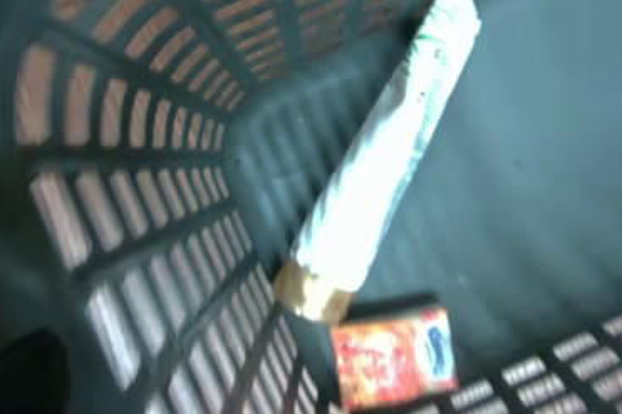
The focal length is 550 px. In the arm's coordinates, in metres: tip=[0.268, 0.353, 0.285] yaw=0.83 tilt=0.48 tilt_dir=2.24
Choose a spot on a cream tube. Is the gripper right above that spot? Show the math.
Cream tube: at (344, 230)
Going straight down, the gripper lands at: (306, 230)
Error right in the picture ~ 0.021 m
Error up in the picture ~ 0.002 m
Picture right, in the arm's axes = (cos(yaw), sin(yaw)) = (cos(0.83), sin(0.83)) = (0.675, 0.738)
Picture up, in the arm's axes = (-sin(yaw), cos(yaw)) = (-0.738, 0.675)
Move = error right * picture right + error up * picture up = 0.021 * (0.675, 0.738) + 0.002 * (-0.738, 0.675) = (0.013, 0.017) m
Target = tip + move = (0.268, 0.353) + (0.013, 0.017) = (0.281, 0.370) m
Distance to move = sqrt(0.013**2 + 0.017**2) = 0.021 m
Lined up (within 0.02 m)? 0.021 >= 0.02, so no
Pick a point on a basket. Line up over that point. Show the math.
Basket: at (143, 54)
Going straight down, the gripper lands at: (306, 230)
Error right in the picture ~ -0.063 m
Error up in the picture ~ 0.076 m
Picture right, in the arm's axes = (cos(yaw), sin(yaw)) = (cos(0.83), sin(0.83)) = (0.675, 0.738)
Picture up, in the arm's axes = (-sin(yaw), cos(yaw)) = (-0.738, 0.675)
Move = error right * picture right + error up * picture up = -0.063 * (0.675, 0.738) + 0.076 * (-0.738, 0.675) = (-0.099, 0.005) m
Target = tip + move = (0.268, 0.353) + (-0.099, 0.005) = (0.169, 0.358) m
Distance to move = sqrt((-0.099)**2 + 0.005**2) = 0.099 m
Lined up already (within 0.02 m)? 0.099 >= 0.02, so no
